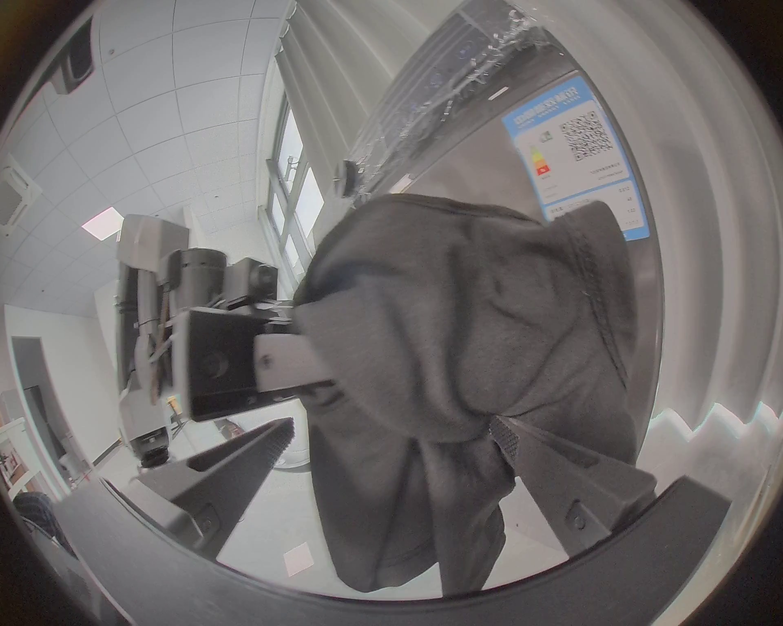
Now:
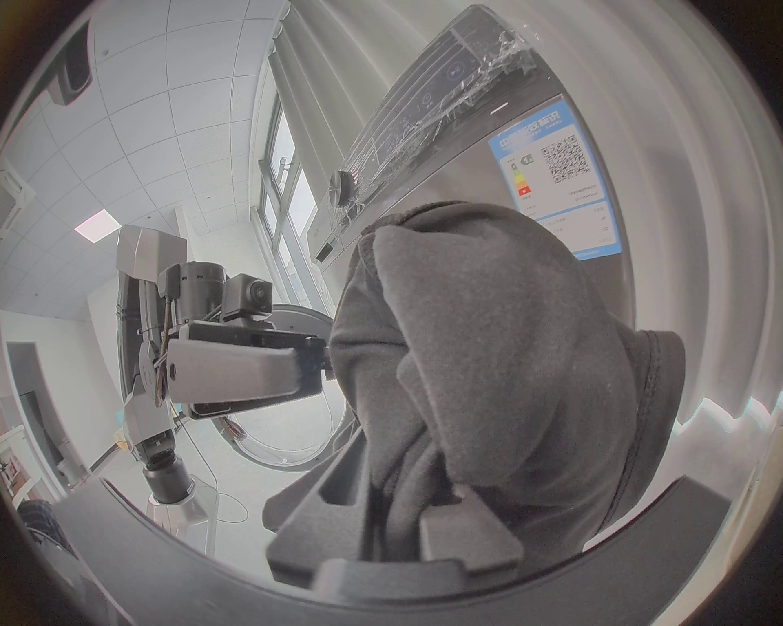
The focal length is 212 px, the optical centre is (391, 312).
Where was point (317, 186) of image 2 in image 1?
[323, 182]
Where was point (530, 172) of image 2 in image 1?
[549, 149]
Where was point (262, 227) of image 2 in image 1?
[270, 226]
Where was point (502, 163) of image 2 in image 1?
[517, 141]
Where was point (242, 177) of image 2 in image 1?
[250, 176]
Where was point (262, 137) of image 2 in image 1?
[269, 136]
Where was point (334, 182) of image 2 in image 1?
[339, 172]
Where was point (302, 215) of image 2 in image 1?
[309, 214]
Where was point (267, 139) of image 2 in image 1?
[274, 138]
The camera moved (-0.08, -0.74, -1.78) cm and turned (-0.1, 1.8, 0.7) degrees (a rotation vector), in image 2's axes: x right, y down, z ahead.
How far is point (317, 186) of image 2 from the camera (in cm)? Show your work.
In image 1: (323, 182)
Lens distortion: too large to triangulate
Estimated depth: about 111.8 cm
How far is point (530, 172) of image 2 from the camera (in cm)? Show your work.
In image 1: (549, 149)
Lens distortion: too large to triangulate
Estimated depth: about 11.8 cm
